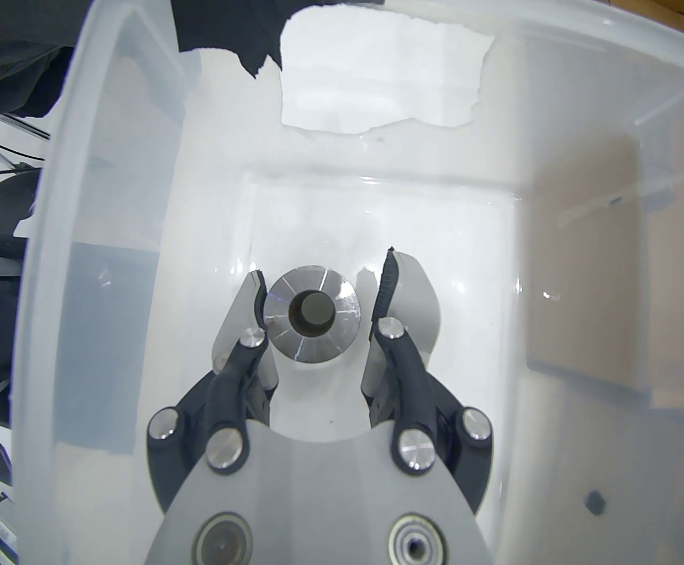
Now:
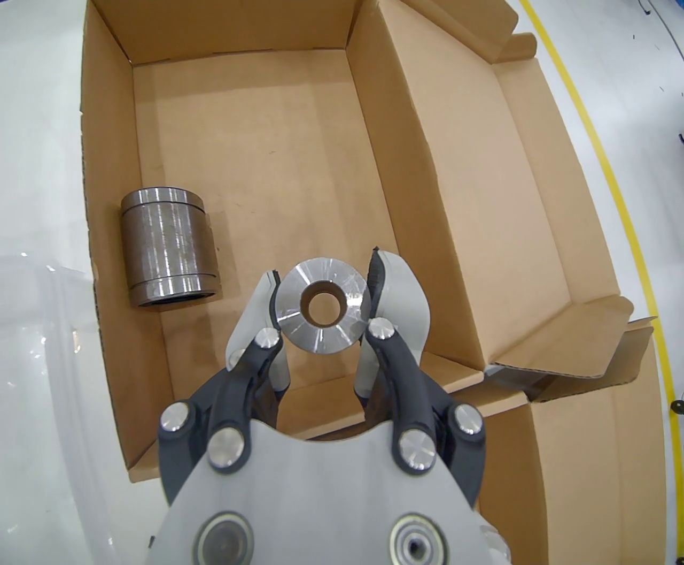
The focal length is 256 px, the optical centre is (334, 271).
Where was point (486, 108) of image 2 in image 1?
out of view
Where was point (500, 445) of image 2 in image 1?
out of view
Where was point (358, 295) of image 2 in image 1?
moved
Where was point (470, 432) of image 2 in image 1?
on the gripper
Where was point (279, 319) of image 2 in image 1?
moved
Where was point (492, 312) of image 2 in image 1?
out of view
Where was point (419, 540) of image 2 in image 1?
on the gripper
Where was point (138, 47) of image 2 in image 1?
out of view
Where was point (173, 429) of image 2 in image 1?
on the gripper
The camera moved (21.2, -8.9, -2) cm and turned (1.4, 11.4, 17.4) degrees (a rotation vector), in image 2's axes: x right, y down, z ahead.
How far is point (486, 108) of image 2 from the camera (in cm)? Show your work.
Match in image 1: out of view, so can't triangulate
Estimated depth ≈ 24.7 cm
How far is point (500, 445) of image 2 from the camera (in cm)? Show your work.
Match in image 1: out of view, so can't triangulate
Estimated depth ≈ 18.2 cm
